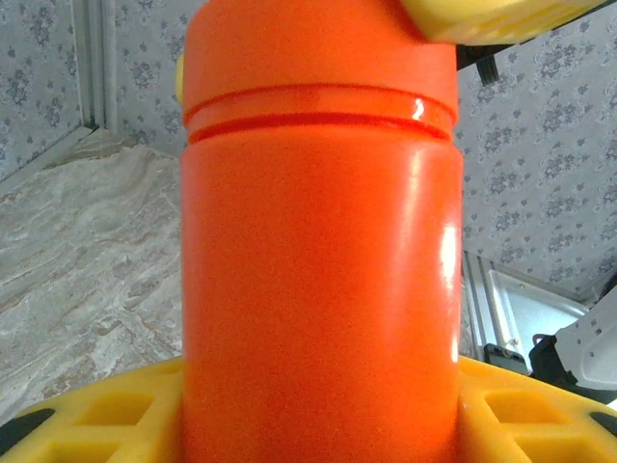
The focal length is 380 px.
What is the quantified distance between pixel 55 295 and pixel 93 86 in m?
0.38

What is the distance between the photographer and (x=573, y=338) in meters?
0.42

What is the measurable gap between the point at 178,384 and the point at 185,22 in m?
0.63

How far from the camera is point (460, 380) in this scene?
71mm

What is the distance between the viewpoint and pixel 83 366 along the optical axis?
387 mm

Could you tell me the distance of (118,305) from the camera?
443 mm

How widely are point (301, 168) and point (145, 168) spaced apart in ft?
2.08

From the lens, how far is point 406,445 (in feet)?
0.18

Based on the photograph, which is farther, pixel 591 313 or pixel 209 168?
pixel 591 313

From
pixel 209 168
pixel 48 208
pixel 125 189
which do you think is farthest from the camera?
pixel 125 189

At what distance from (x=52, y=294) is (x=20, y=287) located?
0.03m

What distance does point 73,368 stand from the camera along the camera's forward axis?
0.38 m

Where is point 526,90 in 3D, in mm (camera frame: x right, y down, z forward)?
(317, -211, 556)

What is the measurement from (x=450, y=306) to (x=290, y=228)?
29 mm

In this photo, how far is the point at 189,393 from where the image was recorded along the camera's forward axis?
61 mm

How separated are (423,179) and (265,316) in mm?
29

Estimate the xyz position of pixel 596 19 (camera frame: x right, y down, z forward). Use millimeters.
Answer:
(369, -277, 489)

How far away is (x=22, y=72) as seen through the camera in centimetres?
49.7

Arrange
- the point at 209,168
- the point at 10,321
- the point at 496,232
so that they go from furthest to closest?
1. the point at 496,232
2. the point at 10,321
3. the point at 209,168

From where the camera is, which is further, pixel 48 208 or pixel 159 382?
pixel 48 208

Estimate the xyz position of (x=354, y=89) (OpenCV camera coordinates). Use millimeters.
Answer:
(6, -19, 51)

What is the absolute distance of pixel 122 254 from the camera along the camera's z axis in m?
0.49

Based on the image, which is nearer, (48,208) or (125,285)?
(125,285)
